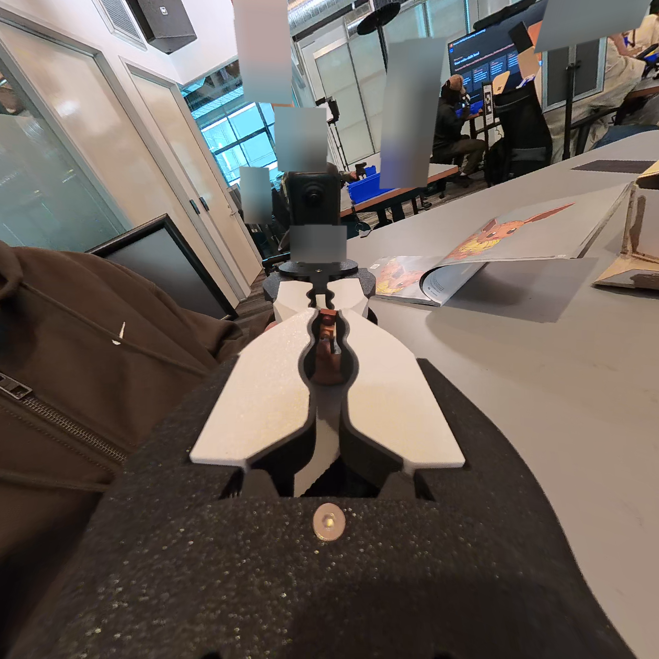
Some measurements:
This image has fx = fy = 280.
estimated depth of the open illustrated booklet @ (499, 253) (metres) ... 0.26
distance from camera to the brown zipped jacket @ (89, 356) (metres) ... 0.26
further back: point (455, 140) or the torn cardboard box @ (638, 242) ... point (455, 140)
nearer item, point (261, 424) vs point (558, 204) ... point (261, 424)
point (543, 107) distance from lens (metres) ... 1.54
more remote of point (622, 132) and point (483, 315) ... point (622, 132)
